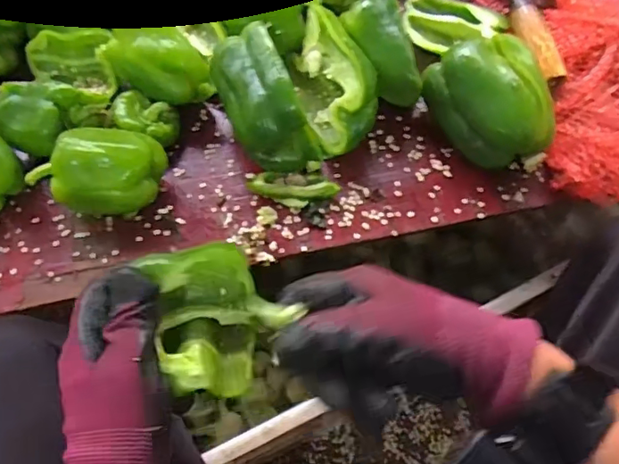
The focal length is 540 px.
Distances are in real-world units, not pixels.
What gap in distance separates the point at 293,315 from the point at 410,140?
259mm

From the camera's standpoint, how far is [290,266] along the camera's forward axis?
2.313 ft

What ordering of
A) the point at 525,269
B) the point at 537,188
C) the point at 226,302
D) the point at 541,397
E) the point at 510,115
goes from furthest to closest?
the point at 525,269
the point at 537,188
the point at 510,115
the point at 226,302
the point at 541,397

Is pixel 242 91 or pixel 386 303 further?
pixel 242 91

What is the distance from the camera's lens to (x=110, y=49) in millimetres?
499

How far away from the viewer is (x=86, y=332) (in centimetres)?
30.7

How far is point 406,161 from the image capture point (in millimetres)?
500

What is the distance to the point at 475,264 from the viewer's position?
2.395 ft

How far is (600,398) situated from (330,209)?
0.267 meters

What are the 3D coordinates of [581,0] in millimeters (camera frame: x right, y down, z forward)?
(277, -236, 547)

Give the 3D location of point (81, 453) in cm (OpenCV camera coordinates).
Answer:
(-12.1, 11.8, 28.5)

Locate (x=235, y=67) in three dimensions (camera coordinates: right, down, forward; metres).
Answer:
(-0.063, -0.140, 0.458)

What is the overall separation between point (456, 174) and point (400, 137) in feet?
0.208

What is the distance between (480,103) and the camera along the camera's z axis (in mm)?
451

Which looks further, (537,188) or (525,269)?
(525,269)

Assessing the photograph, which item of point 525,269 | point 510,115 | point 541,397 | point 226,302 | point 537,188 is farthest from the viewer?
point 525,269

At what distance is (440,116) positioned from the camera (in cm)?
48.8

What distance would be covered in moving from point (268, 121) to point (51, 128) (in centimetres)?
19.1

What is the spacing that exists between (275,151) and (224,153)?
7.3cm

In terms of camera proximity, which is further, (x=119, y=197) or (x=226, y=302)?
(x=119, y=197)

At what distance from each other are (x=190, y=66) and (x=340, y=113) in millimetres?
141

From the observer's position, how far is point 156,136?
0.486 meters

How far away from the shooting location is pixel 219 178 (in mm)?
500
